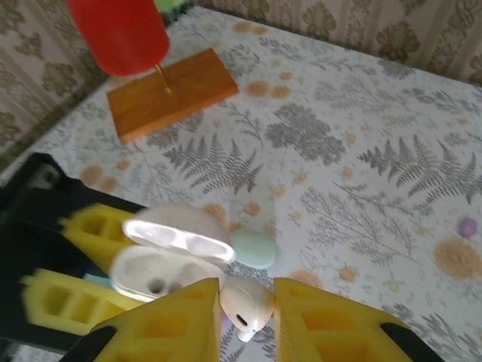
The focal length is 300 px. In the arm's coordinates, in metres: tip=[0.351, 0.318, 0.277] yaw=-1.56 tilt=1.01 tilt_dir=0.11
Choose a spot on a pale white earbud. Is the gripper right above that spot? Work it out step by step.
Pale white earbud: pixel (246, 301)
Going straight down, the gripper lands at: (246, 293)
Offset right in the picture ≈ 0.002 m
Offset up in the picture ≈ -0.005 m
Picture right, in the arm's axes = (cos(yaw), sin(yaw)) = (cos(-1.56), sin(-1.56)) = (0.011, -1.000)
Picture up, in the arm's axes = (-sin(yaw), cos(yaw)) = (1.000, 0.011)
Move = offset right * picture right + offset up * picture up = 0.002 * (0.011, -1.000) + (-0.005) * (1.000, 0.011) = (-0.005, -0.002) m
Goal = tip + move = (0.351, 0.318) + (-0.005, -0.002) = (0.346, 0.316) m
Distance to move = sqrt((-0.005)^2 + (-0.002)^2) = 0.005 m
Lined up (within 0.02 m)? 0.005 < 0.02, so yes
